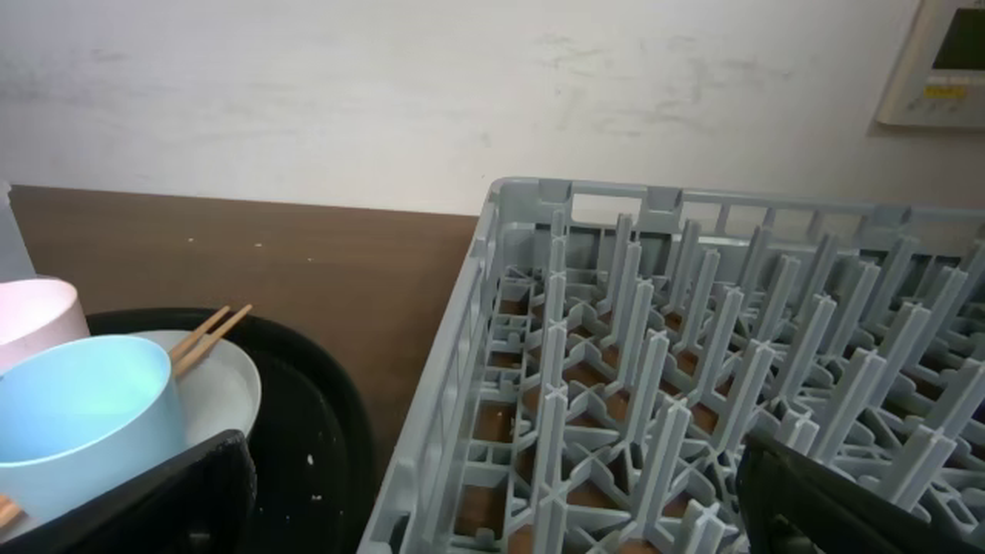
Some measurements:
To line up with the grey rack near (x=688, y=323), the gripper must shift right.
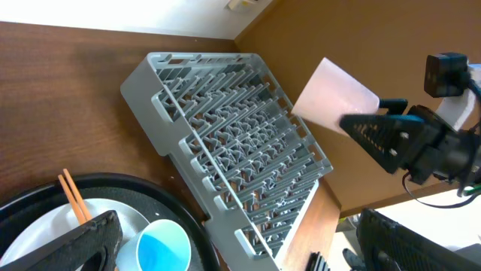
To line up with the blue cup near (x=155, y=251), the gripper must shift left.
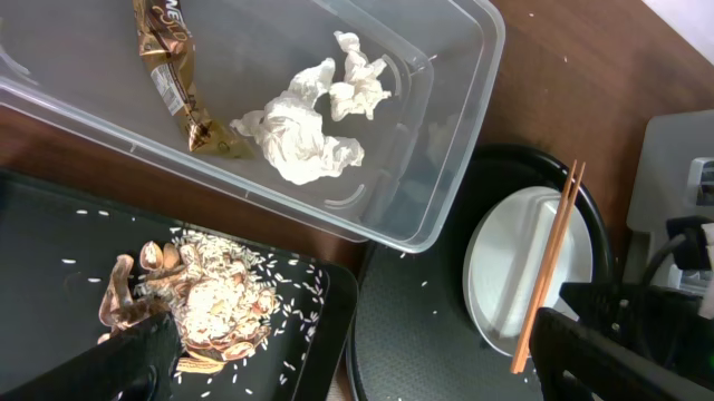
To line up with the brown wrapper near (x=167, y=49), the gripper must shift left.
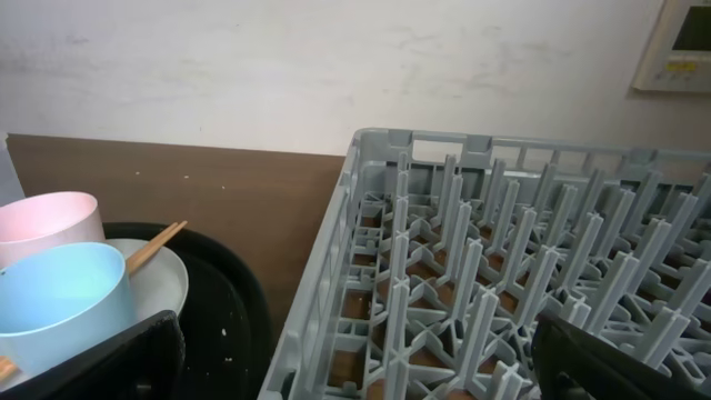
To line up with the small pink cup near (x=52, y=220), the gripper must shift left.
